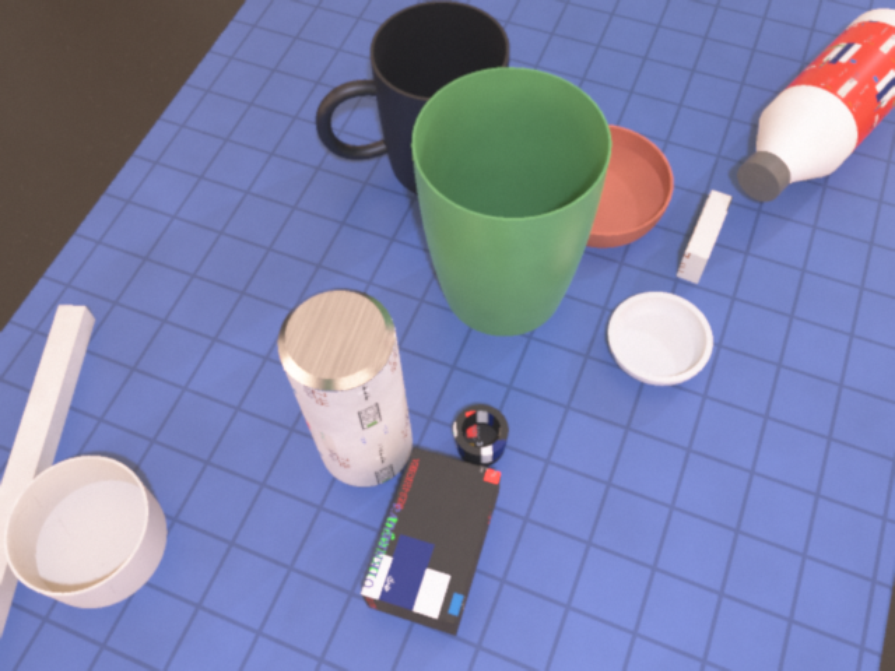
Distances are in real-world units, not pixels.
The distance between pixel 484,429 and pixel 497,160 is 0.16 meters.
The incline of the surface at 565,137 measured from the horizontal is 87 deg.
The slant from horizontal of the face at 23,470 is 0 deg.
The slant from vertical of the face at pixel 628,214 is 90 deg.
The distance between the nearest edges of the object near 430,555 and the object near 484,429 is 0.01 meters.
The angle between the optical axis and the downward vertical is 29 deg.
